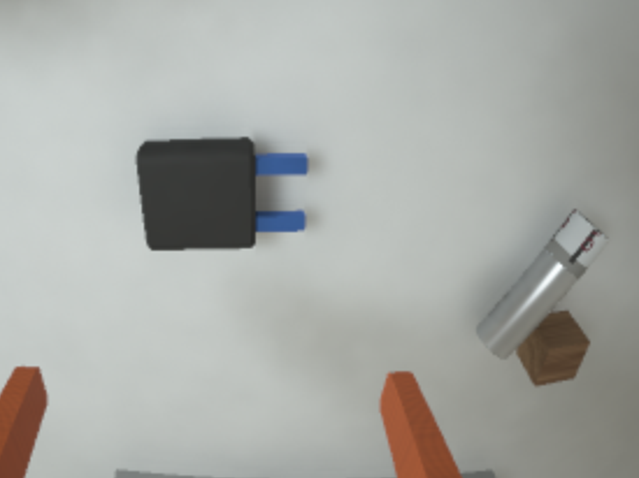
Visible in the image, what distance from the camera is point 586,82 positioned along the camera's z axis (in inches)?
7.11

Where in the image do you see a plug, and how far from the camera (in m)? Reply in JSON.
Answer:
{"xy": [210, 193], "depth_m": 0.166}

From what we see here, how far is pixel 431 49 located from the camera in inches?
6.56

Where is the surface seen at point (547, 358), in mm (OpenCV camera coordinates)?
(107, 54, 222)

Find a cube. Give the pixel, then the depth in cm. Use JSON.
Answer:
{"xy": [554, 349], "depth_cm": 21.9}

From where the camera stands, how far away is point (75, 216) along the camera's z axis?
0.586 feet

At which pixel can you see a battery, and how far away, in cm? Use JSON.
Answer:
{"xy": [542, 286], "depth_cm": 20.6}

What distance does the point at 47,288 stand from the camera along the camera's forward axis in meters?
0.19

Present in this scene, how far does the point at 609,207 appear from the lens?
21.3 centimetres

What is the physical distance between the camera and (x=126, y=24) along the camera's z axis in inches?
5.77

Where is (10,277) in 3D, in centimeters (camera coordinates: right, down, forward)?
(-12.8, 1.7, 18.8)

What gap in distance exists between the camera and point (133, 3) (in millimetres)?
143

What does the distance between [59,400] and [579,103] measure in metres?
0.27

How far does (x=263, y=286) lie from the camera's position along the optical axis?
20.7cm

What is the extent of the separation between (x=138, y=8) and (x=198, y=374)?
0.527ft
